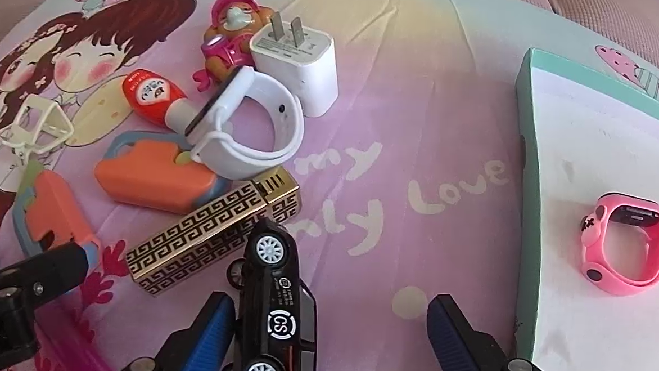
Reading the image from left to right, which do you come to first, the gold patterned lighter or the pink watch? the gold patterned lighter
Suppose the pink watch stays put and the gold patterned lighter gets nudged away from it. Seen from the camera, does the gold patterned lighter slide right or left? left
